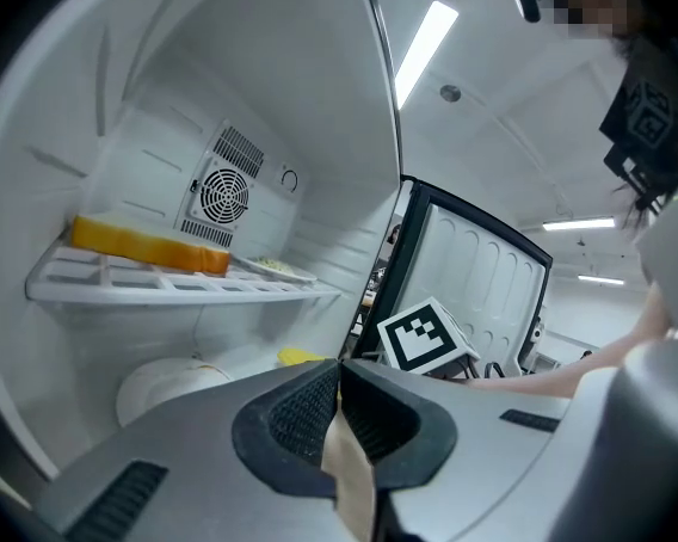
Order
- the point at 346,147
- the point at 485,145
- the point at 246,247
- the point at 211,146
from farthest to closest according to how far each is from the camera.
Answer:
the point at 485,145 → the point at 246,247 → the point at 346,147 → the point at 211,146

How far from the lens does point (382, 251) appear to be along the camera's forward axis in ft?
1.083

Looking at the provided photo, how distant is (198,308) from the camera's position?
0.247 metres

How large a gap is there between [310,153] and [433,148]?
3.248m

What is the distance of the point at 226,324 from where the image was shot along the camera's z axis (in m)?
0.306

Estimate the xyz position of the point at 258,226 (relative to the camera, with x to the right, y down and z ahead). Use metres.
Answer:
(-0.151, -0.084, 0.316)

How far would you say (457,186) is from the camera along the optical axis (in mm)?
2629

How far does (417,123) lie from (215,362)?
3.444 m

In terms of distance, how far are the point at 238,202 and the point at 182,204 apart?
0.087 m

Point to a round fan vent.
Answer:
(226, 195)

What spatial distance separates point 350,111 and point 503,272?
0.414 metres

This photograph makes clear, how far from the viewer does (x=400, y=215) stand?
0.331m

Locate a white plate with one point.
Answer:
(172, 386)

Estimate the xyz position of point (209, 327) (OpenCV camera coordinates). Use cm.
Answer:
(-23.0, 10.2, 27.2)

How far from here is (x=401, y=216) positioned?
13.04 inches

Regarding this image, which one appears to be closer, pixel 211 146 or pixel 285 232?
pixel 211 146

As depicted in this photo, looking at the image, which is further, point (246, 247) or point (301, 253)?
point (301, 253)

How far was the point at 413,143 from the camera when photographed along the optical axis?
8.137 feet

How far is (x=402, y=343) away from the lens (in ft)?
0.537

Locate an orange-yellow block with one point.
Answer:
(145, 245)
